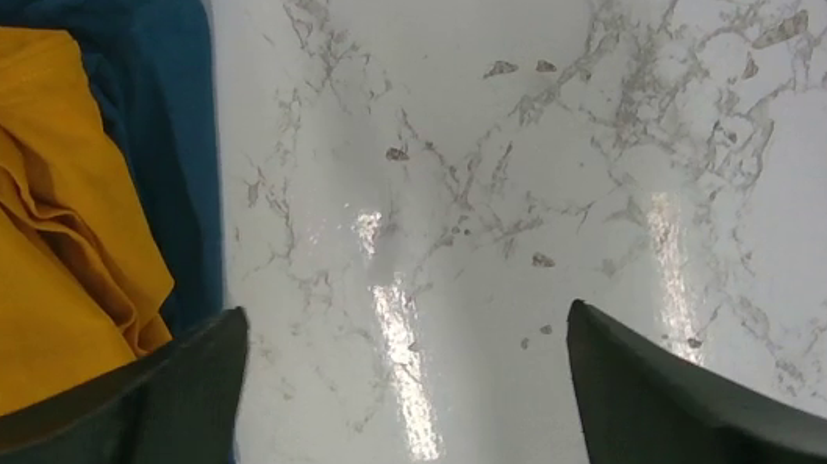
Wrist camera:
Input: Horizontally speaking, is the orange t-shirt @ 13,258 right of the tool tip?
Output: No.
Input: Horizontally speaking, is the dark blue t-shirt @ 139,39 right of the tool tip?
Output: No.
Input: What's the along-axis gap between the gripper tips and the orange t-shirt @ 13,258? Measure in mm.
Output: Approximately 54 mm.
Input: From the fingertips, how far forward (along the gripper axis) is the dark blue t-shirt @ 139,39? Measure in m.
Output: Approximately 0.163 m.
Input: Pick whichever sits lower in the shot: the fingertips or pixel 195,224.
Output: The fingertips.
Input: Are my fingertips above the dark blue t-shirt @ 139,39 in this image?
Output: No.
